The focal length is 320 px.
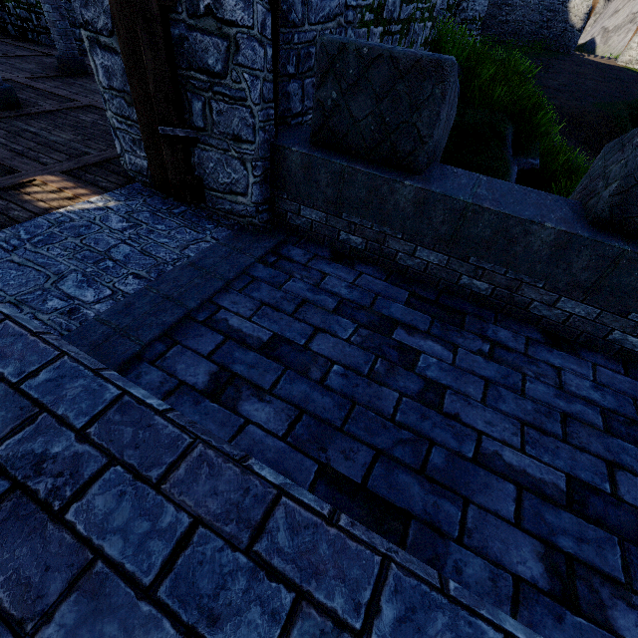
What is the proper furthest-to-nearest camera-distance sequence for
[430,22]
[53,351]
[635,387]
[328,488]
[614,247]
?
[430,22] > [635,387] > [614,247] > [328,488] > [53,351]

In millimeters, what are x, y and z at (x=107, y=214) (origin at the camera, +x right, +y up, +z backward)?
(-2695, 1325, -4059)

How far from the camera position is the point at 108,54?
3625 mm

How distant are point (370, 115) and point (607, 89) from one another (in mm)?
23025

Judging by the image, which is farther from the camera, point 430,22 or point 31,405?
point 430,22

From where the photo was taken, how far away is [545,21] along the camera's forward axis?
24078mm

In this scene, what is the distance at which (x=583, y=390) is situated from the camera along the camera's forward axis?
2.91 metres

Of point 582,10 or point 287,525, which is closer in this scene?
point 287,525

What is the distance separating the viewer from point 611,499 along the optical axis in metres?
2.25

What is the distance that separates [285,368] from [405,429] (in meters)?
1.08

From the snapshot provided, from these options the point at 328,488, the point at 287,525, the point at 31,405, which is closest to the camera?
the point at 287,525

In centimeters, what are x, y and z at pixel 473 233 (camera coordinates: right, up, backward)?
(156, 86, -323)

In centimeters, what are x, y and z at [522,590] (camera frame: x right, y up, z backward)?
(116, -154, -181)

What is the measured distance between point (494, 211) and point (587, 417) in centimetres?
197

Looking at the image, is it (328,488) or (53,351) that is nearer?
(53,351)

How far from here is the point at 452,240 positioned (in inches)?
133

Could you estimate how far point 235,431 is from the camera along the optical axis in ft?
7.50

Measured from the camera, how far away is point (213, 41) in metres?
3.00

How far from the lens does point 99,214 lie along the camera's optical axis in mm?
4039

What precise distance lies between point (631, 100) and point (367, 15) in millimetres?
19613

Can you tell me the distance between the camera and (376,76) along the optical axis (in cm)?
307

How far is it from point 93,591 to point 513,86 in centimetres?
1219

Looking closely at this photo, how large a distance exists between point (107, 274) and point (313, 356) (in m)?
2.29
